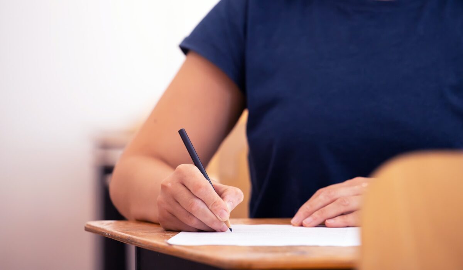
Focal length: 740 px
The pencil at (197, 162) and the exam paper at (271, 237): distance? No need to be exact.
About 21 cm
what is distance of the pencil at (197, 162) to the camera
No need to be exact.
About 114 cm
